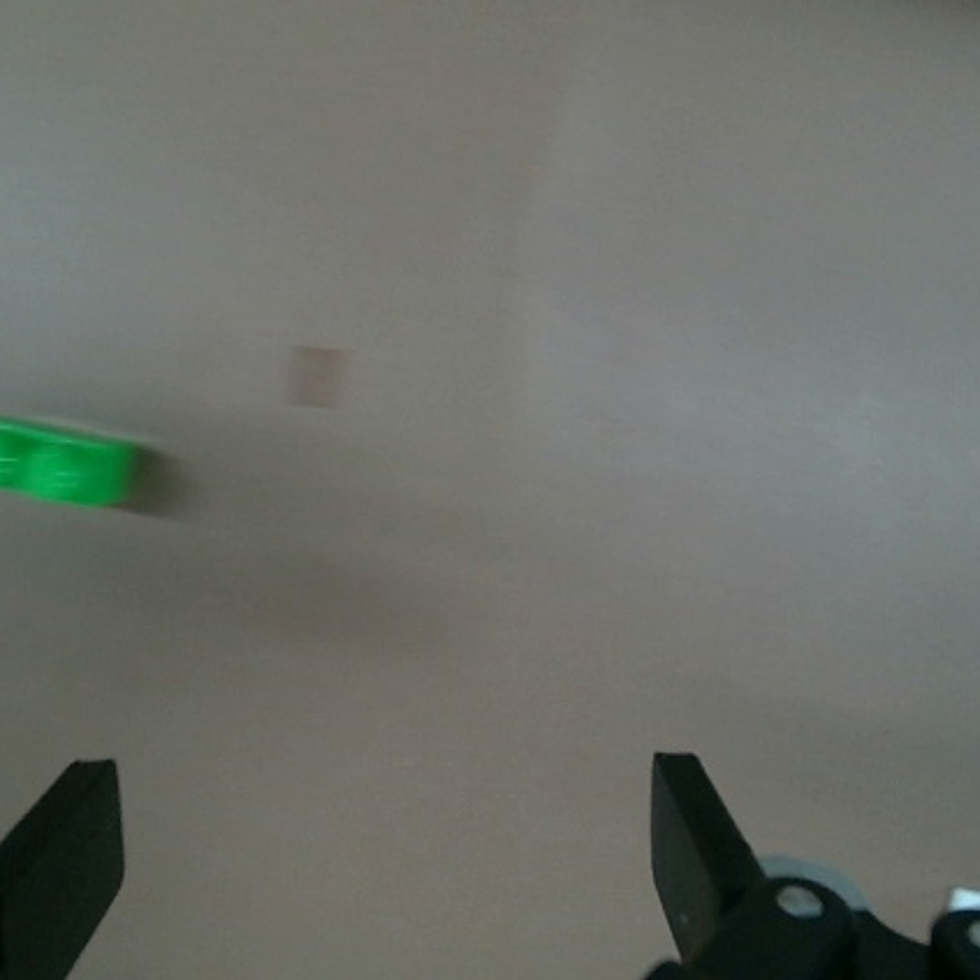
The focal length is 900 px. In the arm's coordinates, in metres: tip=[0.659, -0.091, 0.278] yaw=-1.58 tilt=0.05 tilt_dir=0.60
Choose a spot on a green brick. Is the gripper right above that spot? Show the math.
Green brick: at (49, 464)
Where the gripper would land: (444, 530)
Offset right in the image ≈ -0.178 m
Offset up in the image ≈ 0.039 m
Image right, in the arm's axes = (cos(yaw), sin(yaw)) = (cos(-1.58), sin(-1.58)) = (-0.009, -1.000)
Image up, in the arm's axes = (-sin(yaw), cos(yaw)) = (1.000, -0.009)
Move = offset right × image right + offset up × image up = -0.178 × (-0.009, -1.000) + 0.039 × (1.000, -0.009) = (0.041, 0.178) m
New position = tip + move = (0.659, -0.091) + (0.041, 0.178) = (0.700, 0.087) m
Length of the move = √(0.041² + 0.178²) = 0.183 m
Lined up (within 0.02 m)? 0.183 ≥ 0.02, so no
